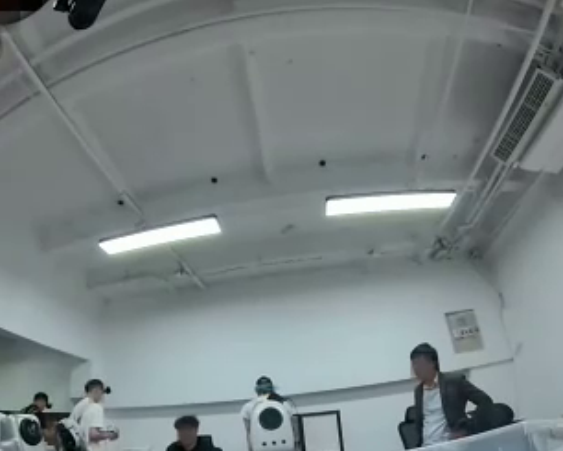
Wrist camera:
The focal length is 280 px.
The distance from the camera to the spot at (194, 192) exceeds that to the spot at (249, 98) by 0.58 meters.
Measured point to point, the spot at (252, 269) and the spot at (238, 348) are 1.04 meters apart.
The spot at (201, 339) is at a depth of 3.24 meters.
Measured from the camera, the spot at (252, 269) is 3.58 meters away.
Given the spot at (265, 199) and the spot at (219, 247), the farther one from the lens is the spot at (219, 247).
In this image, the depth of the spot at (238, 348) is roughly 3.12 meters.
